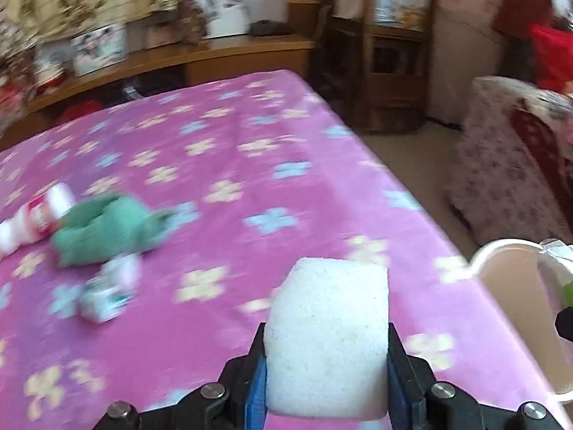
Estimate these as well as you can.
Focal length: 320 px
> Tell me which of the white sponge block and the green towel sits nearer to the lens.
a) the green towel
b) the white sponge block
b
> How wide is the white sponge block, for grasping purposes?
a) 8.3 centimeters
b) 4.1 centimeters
b
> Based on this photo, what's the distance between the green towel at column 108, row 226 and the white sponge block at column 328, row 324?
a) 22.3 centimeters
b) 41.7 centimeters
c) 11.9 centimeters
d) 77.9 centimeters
a
